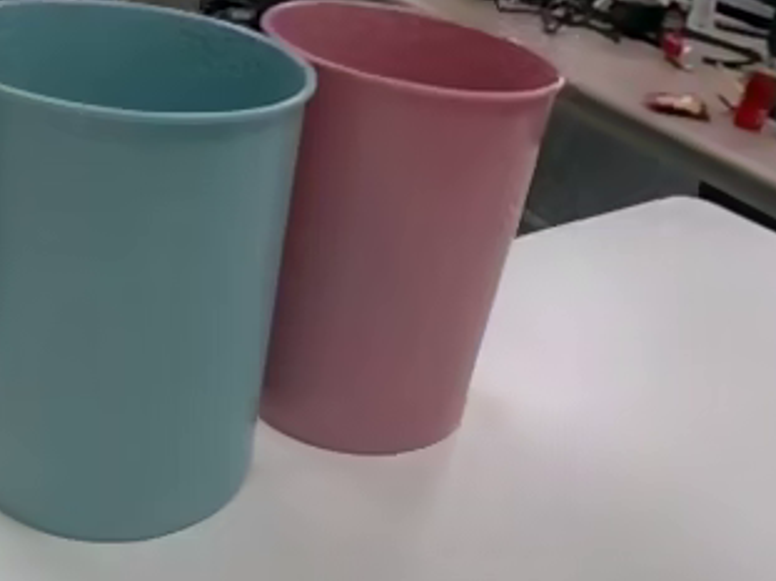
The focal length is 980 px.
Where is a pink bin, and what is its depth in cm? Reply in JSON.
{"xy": [402, 220], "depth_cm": 49.3}
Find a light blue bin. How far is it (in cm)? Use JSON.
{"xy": [103, 273], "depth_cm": 39.9}
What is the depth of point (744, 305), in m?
0.861
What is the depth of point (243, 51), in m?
0.484
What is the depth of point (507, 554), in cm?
53.2
